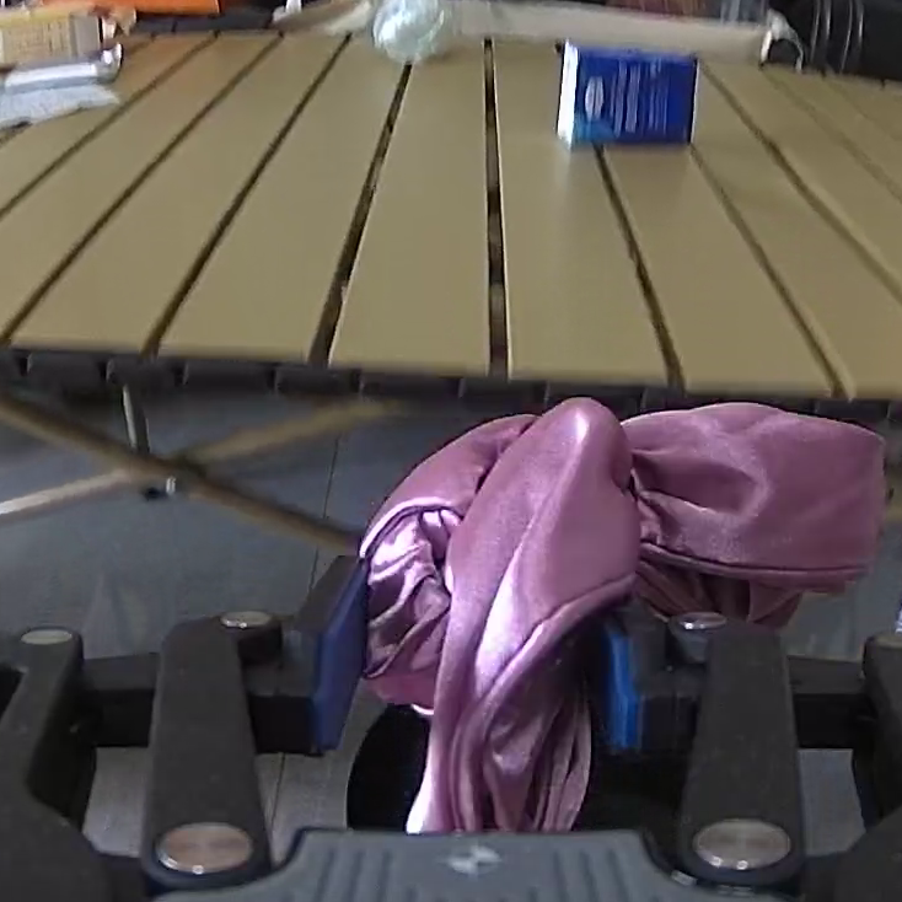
How wide must the gripper open to fit around the blue box? Use a full sentence.

Side to side, the width of the blue box is about 5.4 cm.

Depth of the satin cloth from the viewer? Use a full sentence.

From where the picture was taken, the satin cloth is about 12.8 cm away.

Of the two, the table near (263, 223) and the blue box, which is closest to the camera? Use a full sentence.

In this photo, of the table and the blue box, the one closer to the camera is the table.

